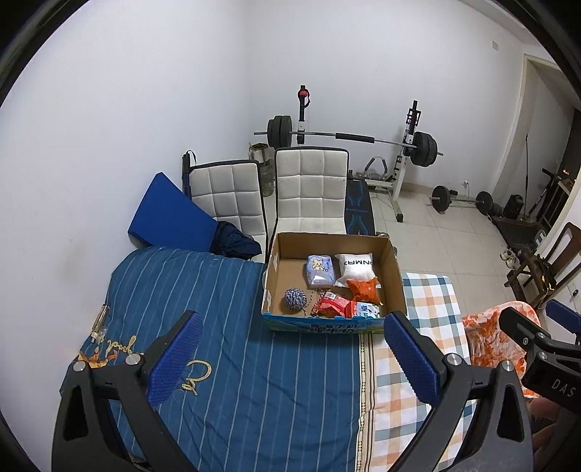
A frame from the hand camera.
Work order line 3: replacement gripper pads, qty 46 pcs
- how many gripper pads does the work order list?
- It lists 46 pcs of replacement gripper pads.
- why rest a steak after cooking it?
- So it keeps more juice when cut.
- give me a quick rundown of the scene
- A bed or mat with a blue striped cover fills the foreground, with an open cardboard box of small packets on it. Behind it are white quilted panels and a barbell on a rack against a white wall. More weights and a wooden chair are on the right, and black gripper arms show at the bottom corners.
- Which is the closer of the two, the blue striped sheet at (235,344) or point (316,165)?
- the blue striped sheet at (235,344)
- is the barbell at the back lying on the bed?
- No, it's up on a rack.
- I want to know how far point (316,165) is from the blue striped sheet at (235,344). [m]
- around 0.936 m
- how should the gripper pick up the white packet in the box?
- Pinch gently from above, don't squeeze hard.
